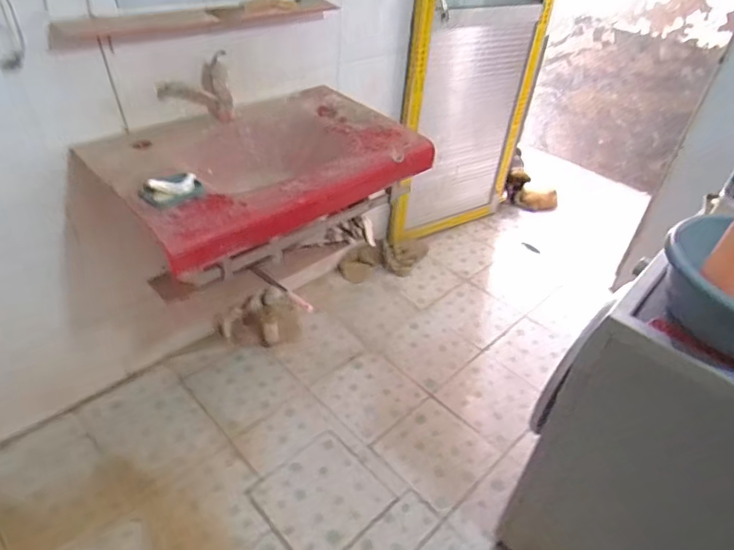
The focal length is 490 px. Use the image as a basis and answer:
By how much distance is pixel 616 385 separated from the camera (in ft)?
2.884

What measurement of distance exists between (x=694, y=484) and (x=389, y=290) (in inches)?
51.01

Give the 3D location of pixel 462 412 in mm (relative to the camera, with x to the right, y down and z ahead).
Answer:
(317, 457, 1626)

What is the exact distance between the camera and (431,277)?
2177mm

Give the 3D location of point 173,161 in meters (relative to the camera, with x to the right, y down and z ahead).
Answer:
(-0.473, -0.279, 1.196)

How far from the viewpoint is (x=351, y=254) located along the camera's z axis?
2.179 m

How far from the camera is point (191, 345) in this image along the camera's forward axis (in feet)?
5.431

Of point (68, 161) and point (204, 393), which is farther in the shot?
point (204, 393)

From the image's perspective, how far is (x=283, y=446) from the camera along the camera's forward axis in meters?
1.471

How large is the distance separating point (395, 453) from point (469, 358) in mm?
468

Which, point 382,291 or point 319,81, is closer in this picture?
point 319,81

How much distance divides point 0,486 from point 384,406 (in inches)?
42.50

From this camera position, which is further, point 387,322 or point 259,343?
point 387,322

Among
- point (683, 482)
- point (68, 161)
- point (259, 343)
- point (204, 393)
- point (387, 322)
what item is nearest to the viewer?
point (683, 482)

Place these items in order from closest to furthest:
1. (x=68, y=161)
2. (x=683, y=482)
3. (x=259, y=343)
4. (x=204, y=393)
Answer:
1. (x=683, y=482)
2. (x=68, y=161)
3. (x=204, y=393)
4. (x=259, y=343)

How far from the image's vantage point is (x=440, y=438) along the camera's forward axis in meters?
1.563

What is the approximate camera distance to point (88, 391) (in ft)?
4.865

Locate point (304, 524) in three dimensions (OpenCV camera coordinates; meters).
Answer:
(-0.167, 0.666, 1.304)

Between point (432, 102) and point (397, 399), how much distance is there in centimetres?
130.1

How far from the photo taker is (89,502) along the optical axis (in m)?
1.290

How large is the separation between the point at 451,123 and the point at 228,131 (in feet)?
3.850

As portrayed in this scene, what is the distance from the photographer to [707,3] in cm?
222.7

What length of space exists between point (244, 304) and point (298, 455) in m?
0.537
